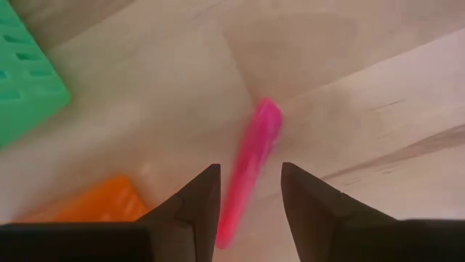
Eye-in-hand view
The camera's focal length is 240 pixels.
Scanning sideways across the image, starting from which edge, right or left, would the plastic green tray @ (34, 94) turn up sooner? left
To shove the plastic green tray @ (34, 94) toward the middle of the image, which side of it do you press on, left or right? left
